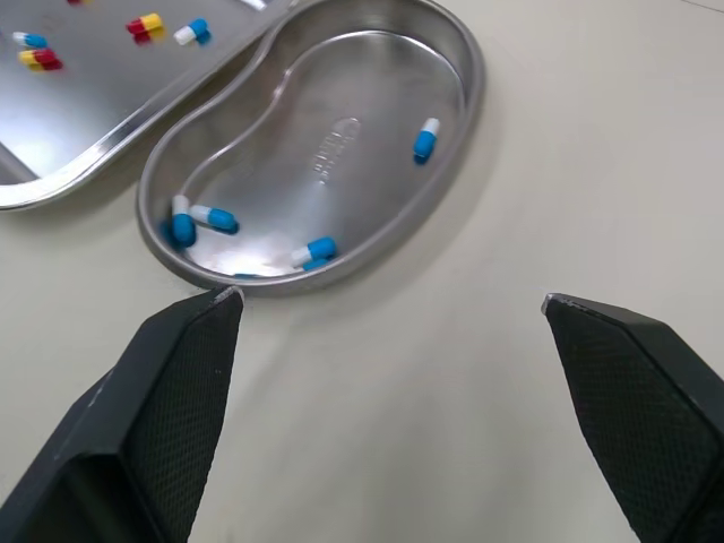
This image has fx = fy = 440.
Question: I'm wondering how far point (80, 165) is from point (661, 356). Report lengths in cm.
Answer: ~21.4 centimeters

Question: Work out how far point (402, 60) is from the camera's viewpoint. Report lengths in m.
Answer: ~0.227 meters

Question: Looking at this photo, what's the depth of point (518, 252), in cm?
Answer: ~17.3 centimeters

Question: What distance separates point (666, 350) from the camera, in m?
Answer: ~0.068 meters

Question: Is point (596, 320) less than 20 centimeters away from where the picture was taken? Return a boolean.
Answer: true

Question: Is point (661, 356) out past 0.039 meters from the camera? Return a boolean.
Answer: true

